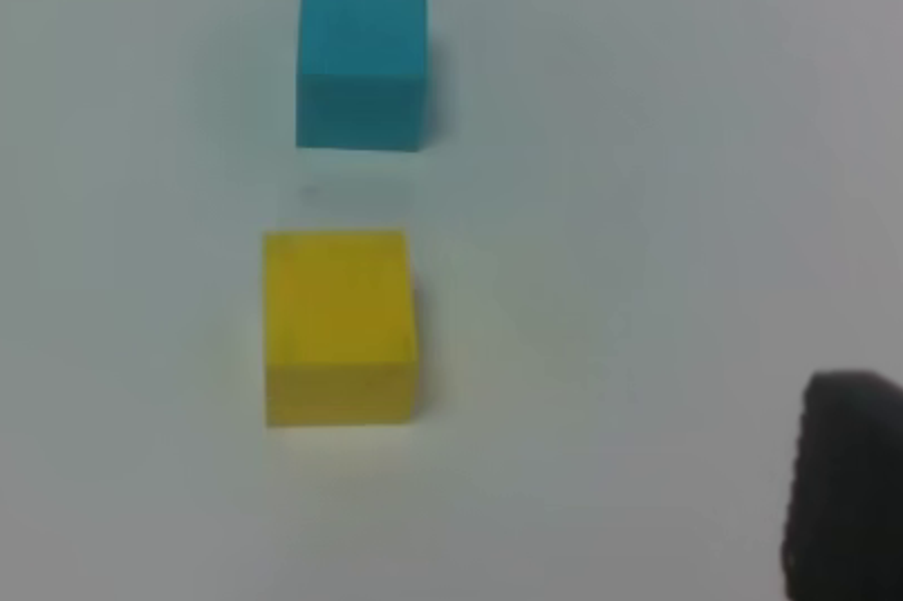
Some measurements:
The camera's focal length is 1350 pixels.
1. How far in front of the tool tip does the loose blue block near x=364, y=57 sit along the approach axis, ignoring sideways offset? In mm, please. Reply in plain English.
The forward distance from the fingertips along the gripper's axis to the loose blue block near x=364, y=57 is 287 millimeters.
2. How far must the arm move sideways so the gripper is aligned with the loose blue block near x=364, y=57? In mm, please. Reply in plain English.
Measured left/right from the fingertips, the loose blue block near x=364, y=57 sits 30 millimeters right.
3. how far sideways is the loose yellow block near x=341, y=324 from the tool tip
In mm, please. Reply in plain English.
Measured sideways from the fingers, the position of the loose yellow block near x=341, y=324 is 20 millimeters right.
